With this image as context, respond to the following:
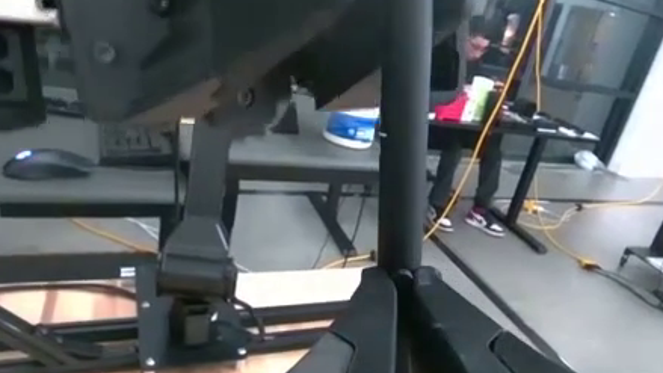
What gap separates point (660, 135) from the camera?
462.3 cm

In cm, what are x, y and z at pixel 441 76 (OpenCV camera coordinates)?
(3.7, -3.7, 16.4)

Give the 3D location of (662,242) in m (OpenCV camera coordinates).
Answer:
(2.114, 0.356, 2.980)

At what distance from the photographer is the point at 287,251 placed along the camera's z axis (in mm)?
2477

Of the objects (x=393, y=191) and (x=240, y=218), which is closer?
(x=393, y=191)

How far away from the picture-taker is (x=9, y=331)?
1.654ft

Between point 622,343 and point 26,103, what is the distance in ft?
8.982

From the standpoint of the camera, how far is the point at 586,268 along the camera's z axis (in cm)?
295.4

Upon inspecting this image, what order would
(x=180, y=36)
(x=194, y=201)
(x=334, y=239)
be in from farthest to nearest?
(x=334, y=239) > (x=194, y=201) > (x=180, y=36)

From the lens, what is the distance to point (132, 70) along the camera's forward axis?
0.131 m

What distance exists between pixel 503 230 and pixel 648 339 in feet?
3.568

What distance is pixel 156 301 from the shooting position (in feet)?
2.138

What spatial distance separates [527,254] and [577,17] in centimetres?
249.5

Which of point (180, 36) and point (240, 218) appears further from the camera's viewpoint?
point (240, 218)

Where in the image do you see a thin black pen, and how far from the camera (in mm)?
(402, 97), 99 mm

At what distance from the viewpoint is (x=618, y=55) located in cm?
456.0

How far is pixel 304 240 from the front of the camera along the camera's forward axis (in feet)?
8.538

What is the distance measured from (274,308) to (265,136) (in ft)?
1.343
